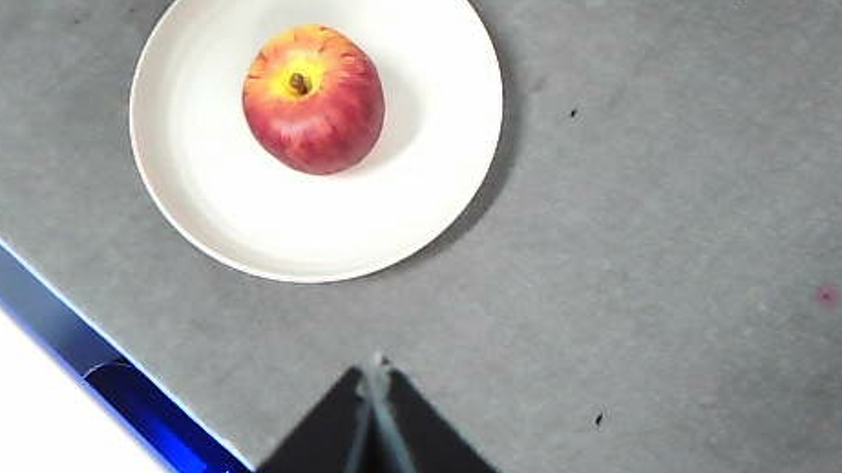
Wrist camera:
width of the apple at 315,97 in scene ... 7 centimeters
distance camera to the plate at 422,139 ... 45 centimeters
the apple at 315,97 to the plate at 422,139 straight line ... 8 centimeters
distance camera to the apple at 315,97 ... 39 centimeters
